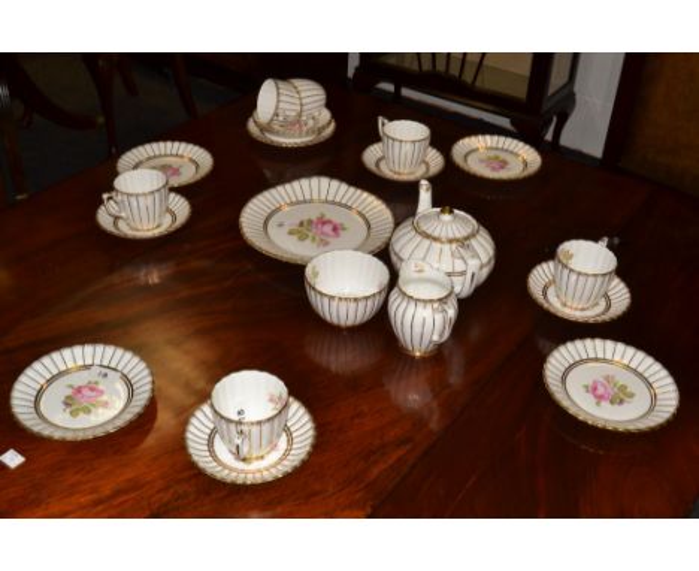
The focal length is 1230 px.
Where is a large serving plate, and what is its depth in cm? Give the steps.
Location: (315, 220)
Edge pixels: (241, 221), (392, 218)
Apparent span = √((392 − 241)² + (221 − 218)²) = 151 px
True span ≈ 22.4 cm
Depth = focal length × true span / apparent span = 1230 × 22.4 / 151 = 182.5 cm
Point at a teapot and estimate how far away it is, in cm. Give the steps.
Location: (445, 244)
Edge pixels: (405, 220), (490, 271)
Apparent span = √((490 − 405)² + (271 − 220)²) = 99 px
True span ≈ 13.1 cm
Depth = focal length × true span / apparent span = 1230 × 13.1 / 99 = 162.8 cm
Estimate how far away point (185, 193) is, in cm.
189.0
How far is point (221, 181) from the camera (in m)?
1.930
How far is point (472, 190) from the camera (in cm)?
193.6
